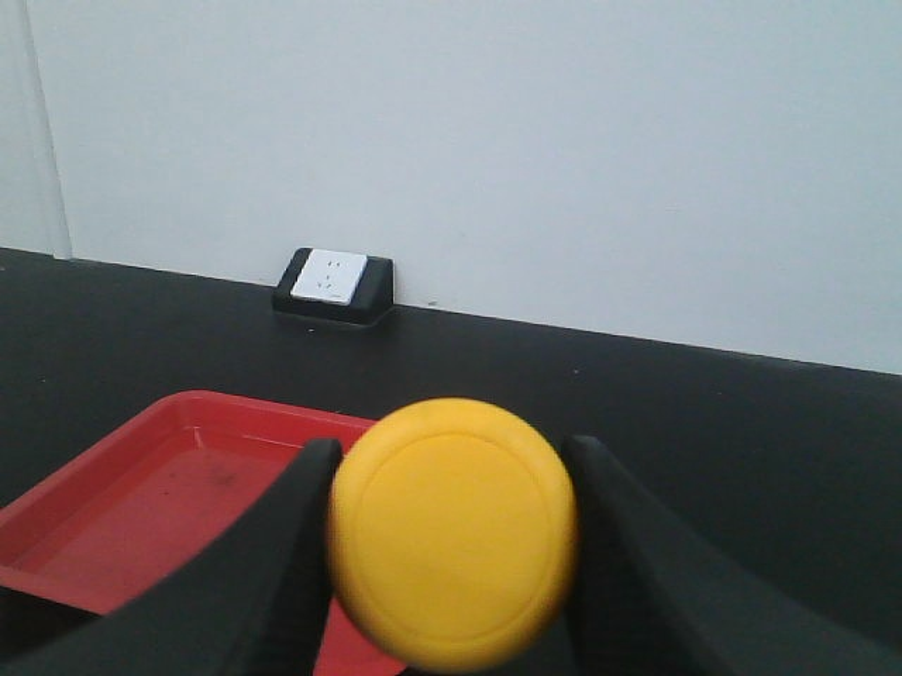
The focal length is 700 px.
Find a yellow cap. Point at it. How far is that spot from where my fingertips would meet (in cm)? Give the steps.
Where the fingertips would meet: pixel (449, 489), depth ≈ 12.0 cm
Yellow cap: pixel (453, 514), depth ≈ 10.5 cm
Forward = object depth - fingertip depth = 10.5 - 12.0 = -1.5 cm
Right of the fingertips ≈ 0.1 cm
Down from the fingertips ≈ 0.0 cm
Straight-line distance = √(forward² + right² + down²) = √((-1.5)² + 0.1² + 0.0²) = 1.5 cm
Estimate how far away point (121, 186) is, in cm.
108.8
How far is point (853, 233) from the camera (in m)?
0.81
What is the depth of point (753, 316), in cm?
87.5
